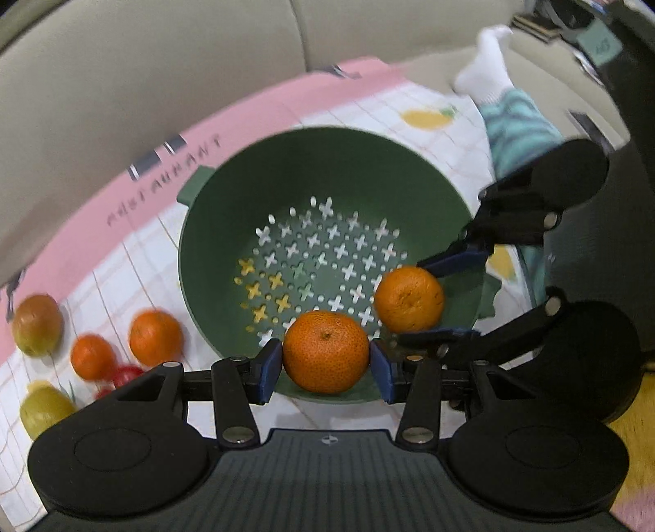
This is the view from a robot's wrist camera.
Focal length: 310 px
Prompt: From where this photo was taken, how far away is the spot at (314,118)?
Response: Roughly 34.5 centimeters from the viewpoint.

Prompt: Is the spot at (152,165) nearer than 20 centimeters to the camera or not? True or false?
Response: false

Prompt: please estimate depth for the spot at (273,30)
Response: 34.1 centimeters from the camera.

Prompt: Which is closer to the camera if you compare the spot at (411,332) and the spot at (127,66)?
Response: Closer: the spot at (411,332)

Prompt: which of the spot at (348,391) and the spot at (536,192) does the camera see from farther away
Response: Farther: the spot at (348,391)

